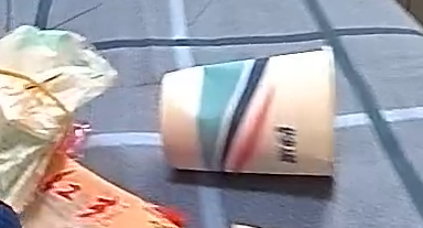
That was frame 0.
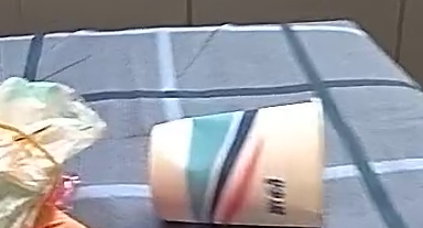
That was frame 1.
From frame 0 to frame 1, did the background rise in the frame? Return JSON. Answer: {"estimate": "no"}
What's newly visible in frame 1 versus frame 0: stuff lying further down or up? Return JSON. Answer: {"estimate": "up"}
